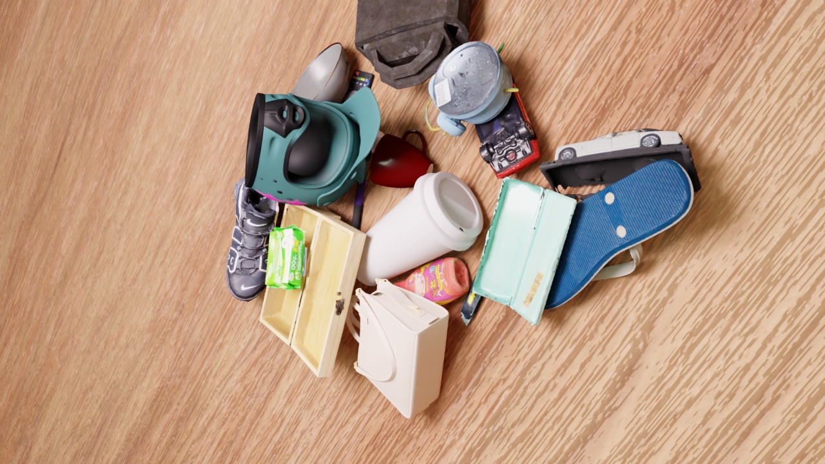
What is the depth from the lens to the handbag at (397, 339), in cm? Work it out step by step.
Edge pixels: (400, 287), (400, 413)
Physical size across the line of sight ≈ 20.6 cm
Size in the image = 413 - 287 = 126 px
Focal length ≈ 590 px
Distance from the camera = focal length × physical size / size in the image = 590 × 20.6 / 126 = 96.5 cm
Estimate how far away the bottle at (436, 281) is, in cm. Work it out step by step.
Edge pixels: (405, 289), (462, 260)
Physical size across the line of sight ≈ 10.5 cm
Size in the image = √((462 - 405)² + (289 - 260)²) = 64 px
Distance from the camera = focal length × physical size / size in the image = 590 × 10.5 / 64 = 96.8 cm
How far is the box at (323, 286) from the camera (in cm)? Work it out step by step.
Edge pixels: (332, 213), (297, 355)
Physical size across the line of sight ≈ 25.8 cm
Size in the image = √((332 - 297)² + (355 - 213)²) = 146 px
Distance from the camera = focal length × physical size / size in the image = 590 × 25.8 / 146 = 104.3 cm
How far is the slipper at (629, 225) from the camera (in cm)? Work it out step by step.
Edge pixels: (682, 166), (546, 308)
Physical size across the line of sight ≈ 26.8 cm
Size in the image = √((682 - 546)² + (308 - 166)²) = 197 px
Distance from the camera = focal length × physical size / size in the image = 590 × 26.8 / 197 = 80.3 cm
